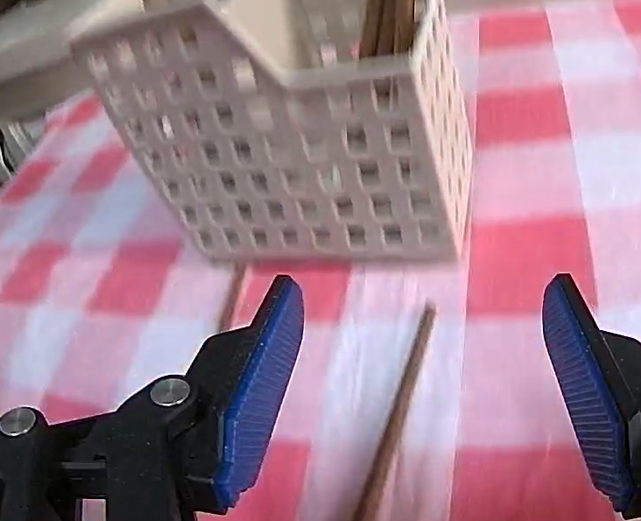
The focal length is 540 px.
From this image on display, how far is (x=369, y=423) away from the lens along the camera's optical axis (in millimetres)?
207

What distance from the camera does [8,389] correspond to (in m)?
0.291

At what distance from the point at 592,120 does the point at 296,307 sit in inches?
9.18

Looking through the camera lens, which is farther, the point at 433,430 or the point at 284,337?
the point at 433,430

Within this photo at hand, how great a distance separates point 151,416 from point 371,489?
12.9cm

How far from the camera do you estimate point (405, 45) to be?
0.665 ft

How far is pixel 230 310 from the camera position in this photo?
272 mm

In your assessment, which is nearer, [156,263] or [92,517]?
[92,517]

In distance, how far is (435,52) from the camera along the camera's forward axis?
19.6cm

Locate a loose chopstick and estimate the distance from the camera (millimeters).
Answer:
(374, 489), 187 millimeters

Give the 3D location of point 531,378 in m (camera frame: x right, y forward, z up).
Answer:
(0.078, 0.193, -0.048)

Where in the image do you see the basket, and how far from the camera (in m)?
(295,139), 0.206 m

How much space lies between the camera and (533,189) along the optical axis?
0.835 feet

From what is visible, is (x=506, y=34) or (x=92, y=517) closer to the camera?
(x=92, y=517)

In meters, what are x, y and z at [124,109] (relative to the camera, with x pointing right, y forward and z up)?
(-0.088, 0.221, 0.062)

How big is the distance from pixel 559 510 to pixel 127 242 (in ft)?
0.965

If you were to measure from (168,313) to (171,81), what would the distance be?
13.1cm

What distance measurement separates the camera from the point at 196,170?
23.9cm

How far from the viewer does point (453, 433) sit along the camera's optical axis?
0.191 m
